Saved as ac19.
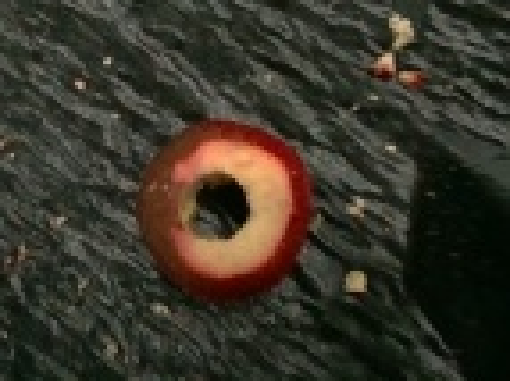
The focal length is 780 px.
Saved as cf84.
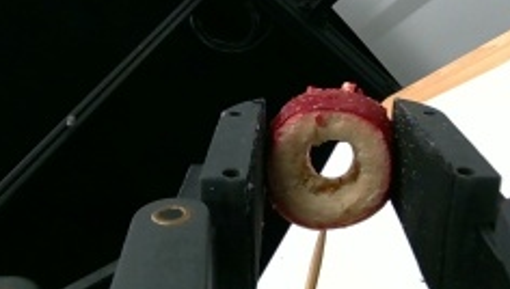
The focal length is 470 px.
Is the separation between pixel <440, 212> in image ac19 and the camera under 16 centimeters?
yes
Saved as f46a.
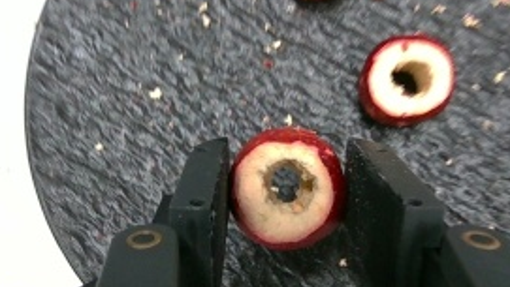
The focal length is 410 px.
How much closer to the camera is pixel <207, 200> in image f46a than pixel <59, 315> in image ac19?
6.6 centimeters
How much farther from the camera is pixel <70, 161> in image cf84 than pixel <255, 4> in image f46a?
99.8 centimeters
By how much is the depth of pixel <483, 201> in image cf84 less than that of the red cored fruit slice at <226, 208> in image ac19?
5.5 centimeters
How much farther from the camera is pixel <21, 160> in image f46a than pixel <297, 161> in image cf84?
8.0 centimeters
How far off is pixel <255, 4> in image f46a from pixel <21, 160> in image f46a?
12.0 centimeters
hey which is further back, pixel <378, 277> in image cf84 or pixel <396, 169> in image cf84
pixel <378, 277> in image cf84
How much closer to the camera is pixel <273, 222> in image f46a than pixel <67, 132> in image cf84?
106.6 centimeters
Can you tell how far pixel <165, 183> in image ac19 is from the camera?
12.5 centimeters
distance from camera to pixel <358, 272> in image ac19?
13.9 centimeters
